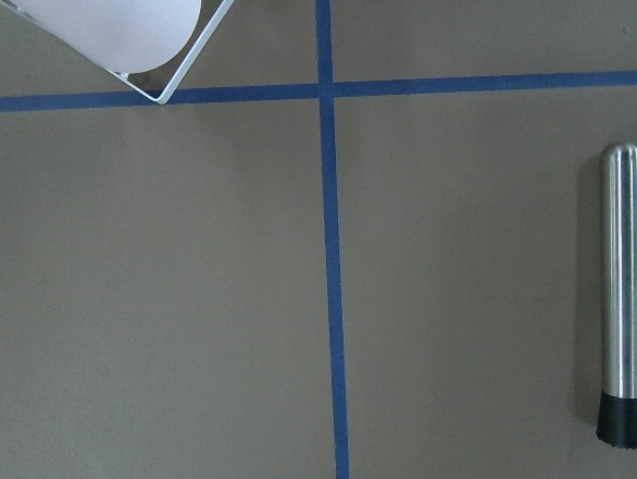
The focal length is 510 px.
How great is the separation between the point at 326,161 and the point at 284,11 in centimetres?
10.3

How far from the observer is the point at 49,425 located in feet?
1.20

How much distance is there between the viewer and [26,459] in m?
0.37

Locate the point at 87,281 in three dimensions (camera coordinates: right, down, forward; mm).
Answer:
(-162, 29, 355)

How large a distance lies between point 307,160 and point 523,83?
15.7 centimetres

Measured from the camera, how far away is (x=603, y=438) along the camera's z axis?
1.167 ft

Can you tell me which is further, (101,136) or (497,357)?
(497,357)

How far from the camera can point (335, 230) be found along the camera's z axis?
354 millimetres

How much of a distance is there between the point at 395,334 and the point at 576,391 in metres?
0.14

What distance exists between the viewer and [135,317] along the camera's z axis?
14.10 inches

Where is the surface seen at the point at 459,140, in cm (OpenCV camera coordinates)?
(9.7, -6.8, 34.8)

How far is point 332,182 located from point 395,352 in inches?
5.10

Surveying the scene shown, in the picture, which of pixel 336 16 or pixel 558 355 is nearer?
pixel 336 16

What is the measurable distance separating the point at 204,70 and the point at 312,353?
0.688 feet

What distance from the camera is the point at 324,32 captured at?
33.8cm

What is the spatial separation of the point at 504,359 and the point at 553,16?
0.786 feet

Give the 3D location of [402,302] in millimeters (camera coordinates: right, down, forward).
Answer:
(60, 44, 360)

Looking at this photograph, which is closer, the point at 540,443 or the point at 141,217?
the point at 141,217

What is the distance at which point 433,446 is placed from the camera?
372mm

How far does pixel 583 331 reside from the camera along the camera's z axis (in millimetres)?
366

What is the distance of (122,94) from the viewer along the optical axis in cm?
34.1
